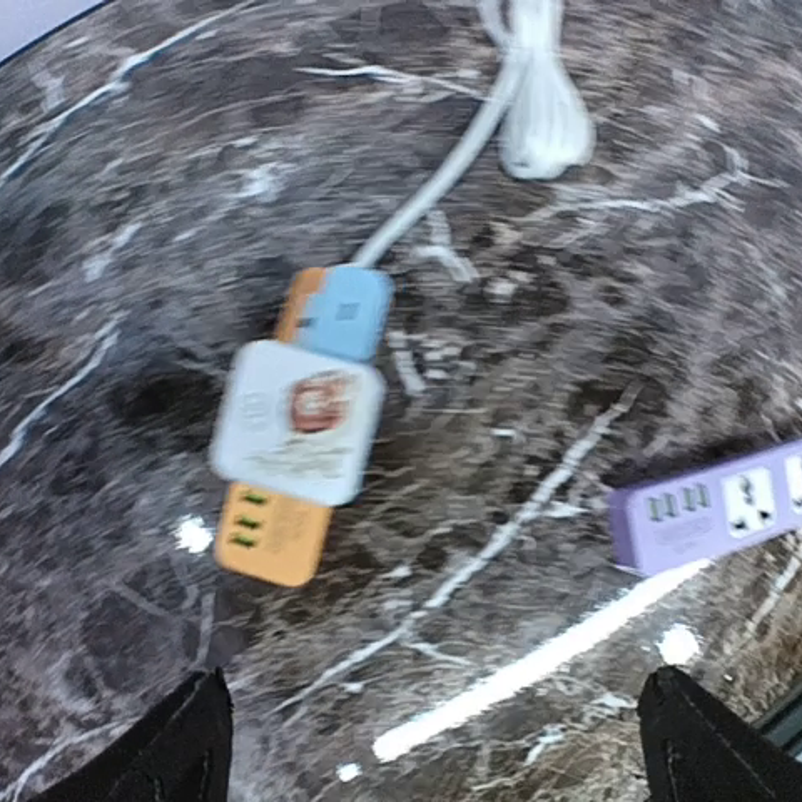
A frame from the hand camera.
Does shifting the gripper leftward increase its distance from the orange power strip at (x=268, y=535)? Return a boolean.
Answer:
False
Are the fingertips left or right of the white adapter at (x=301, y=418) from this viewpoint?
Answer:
right
